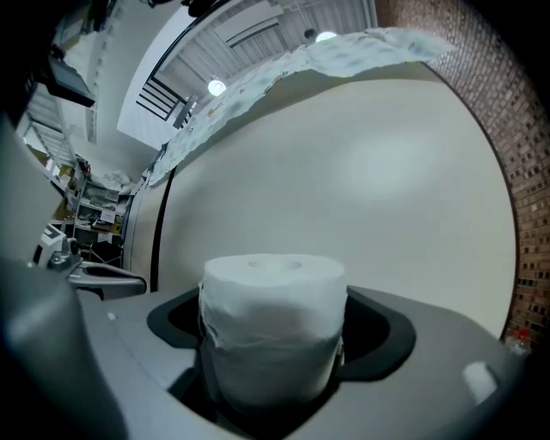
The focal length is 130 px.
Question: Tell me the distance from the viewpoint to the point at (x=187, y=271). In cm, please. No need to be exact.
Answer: 26cm

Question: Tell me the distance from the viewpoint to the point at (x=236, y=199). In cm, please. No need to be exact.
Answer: 21cm

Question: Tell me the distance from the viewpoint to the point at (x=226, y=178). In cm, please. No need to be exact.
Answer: 24cm

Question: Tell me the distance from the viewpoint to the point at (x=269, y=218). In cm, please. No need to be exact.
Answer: 17cm

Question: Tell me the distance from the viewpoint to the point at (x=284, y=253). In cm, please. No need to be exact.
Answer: 15cm

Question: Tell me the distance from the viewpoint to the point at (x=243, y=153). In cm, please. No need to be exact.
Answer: 23cm

